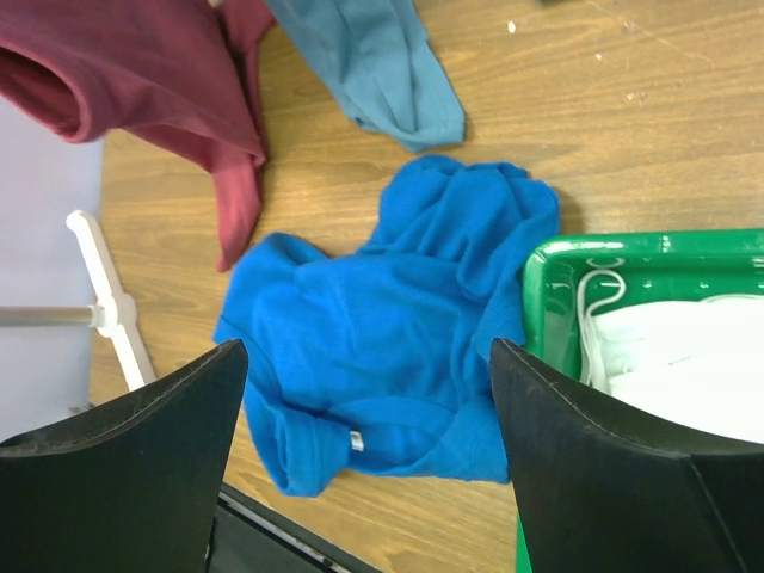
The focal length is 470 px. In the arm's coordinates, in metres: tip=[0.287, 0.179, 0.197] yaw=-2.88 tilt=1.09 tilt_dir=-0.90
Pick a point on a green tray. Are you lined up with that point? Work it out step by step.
Green tray: pixel (725, 256)
Spot straight below the gripper: (552, 337)
Offset right in the picture: about 0.092 m
Offset up in the picture: about 0.035 m
Picture right, in the arm's axes = (cos(yaw), sin(yaw)) = (cos(-2.88), sin(-2.88)) = (-0.966, -0.259)
Picture up, in the arm's axes = (-sin(yaw), cos(yaw)) = (0.259, -0.966)
Move = offset right * picture right + offset up * picture up = 0.092 * (-0.966, -0.259) + 0.035 * (0.259, -0.966) = (-0.080, -0.058) m
Goal = tip + move = (0.287, 0.179) + (-0.080, -0.058) = (0.207, 0.121) m
Distance to move = sqrt((-0.080)^2 + (-0.058)^2) = 0.099 m
Lined up (within 0.02 m)? 0.099 >= 0.02, so no
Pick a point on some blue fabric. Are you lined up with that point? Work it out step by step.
Blue fabric: pixel (367, 343)
Spot straight below the gripper: (552, 337)
Offset right in the picture: about -0.114 m
Offset up in the picture: about -0.003 m
Picture right, in the arm's axes = (cos(yaw), sin(yaw)) = (cos(-2.88), sin(-2.88)) = (-0.966, -0.259)
Picture up, in the arm's axes = (-sin(yaw), cos(yaw)) = (0.259, -0.966)
Move = offset right * picture right + offset up * picture up = -0.114 * (-0.966, -0.259) + (-0.003) * (0.259, -0.966) = (0.109, 0.032) m
Goal = tip + move = (0.287, 0.179) + (0.109, 0.032) = (0.396, 0.211) m
Distance to move = sqrt(0.109^2 + 0.032^2) = 0.114 m
Lined up (within 0.02 m)? 0.114 >= 0.02, so no
